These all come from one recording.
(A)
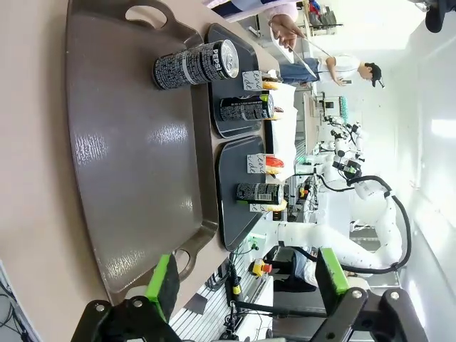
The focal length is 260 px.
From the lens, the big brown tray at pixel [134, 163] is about 32 centimetres away.
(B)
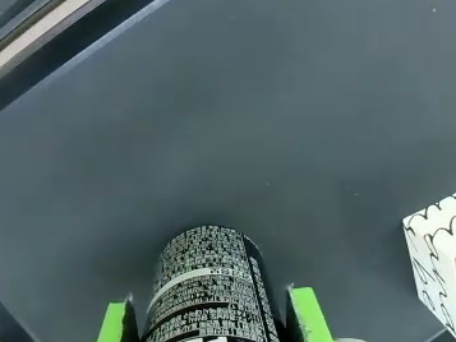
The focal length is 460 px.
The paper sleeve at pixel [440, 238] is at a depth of 20 centimetres.
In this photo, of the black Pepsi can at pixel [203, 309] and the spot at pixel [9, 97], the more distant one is the spot at pixel [9, 97].
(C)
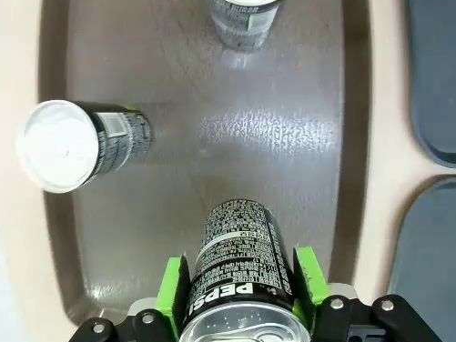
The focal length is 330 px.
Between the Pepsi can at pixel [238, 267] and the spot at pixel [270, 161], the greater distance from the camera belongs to the spot at pixel [270, 161].
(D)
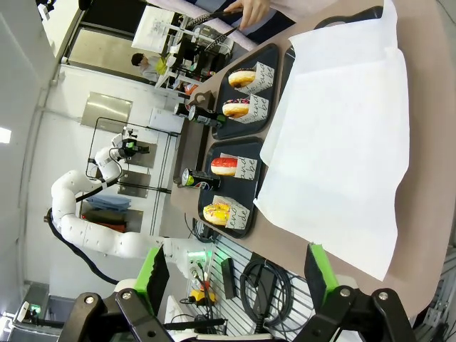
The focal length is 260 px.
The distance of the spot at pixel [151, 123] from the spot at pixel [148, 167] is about 64 centimetres.
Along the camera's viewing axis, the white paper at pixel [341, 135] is 39 centimetres out.
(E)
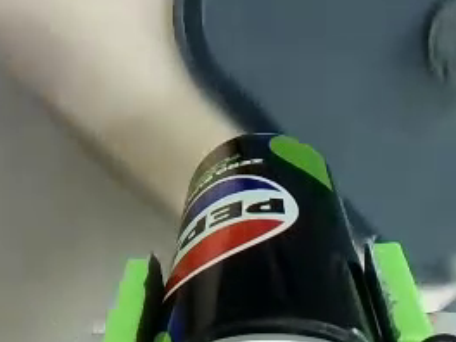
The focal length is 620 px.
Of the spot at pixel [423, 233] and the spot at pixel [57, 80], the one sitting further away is the spot at pixel [423, 233].
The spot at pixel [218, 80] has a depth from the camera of 30 centimetres.
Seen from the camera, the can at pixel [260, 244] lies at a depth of 12 centimetres.
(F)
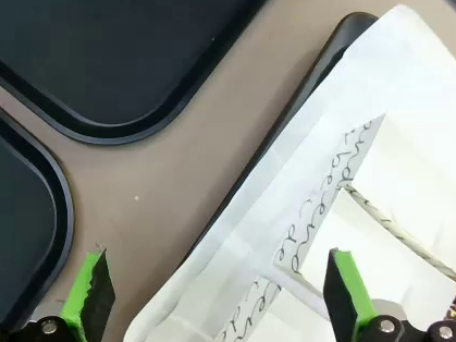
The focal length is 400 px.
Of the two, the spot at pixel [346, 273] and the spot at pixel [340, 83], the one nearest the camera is the spot at pixel [346, 273].
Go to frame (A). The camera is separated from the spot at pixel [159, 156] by 37 centimetres.
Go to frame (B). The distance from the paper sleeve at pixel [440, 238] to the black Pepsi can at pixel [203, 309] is 13 centimetres.
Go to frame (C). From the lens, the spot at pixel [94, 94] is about 27 centimetres away.
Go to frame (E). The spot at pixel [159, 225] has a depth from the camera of 33 centimetres.
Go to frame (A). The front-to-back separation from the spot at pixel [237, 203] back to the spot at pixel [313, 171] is 181 centimetres.
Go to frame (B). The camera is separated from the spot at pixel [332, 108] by 22 centimetres.
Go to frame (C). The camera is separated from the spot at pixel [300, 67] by 27 centimetres.
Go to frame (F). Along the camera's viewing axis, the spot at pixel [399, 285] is 20 centimetres out.
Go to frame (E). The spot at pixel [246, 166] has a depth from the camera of 16 centimetres.
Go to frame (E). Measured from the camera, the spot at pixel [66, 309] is 35 centimetres away.
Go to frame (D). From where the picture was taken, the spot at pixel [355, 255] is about 34 centimetres away.
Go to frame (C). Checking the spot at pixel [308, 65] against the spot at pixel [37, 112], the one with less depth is the spot at pixel [37, 112].
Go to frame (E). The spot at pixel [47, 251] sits 33 centimetres from the camera.
